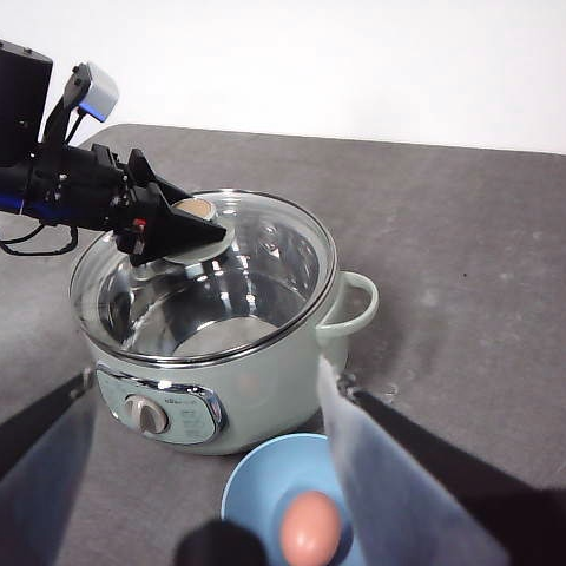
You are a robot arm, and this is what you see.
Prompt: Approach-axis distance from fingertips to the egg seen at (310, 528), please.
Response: 17.1 centimetres

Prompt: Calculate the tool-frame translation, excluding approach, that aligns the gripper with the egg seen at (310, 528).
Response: 7.0 centimetres right, then 22.6 centimetres down

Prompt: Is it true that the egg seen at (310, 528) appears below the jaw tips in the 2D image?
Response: yes

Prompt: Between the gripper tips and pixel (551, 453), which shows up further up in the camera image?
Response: the gripper tips

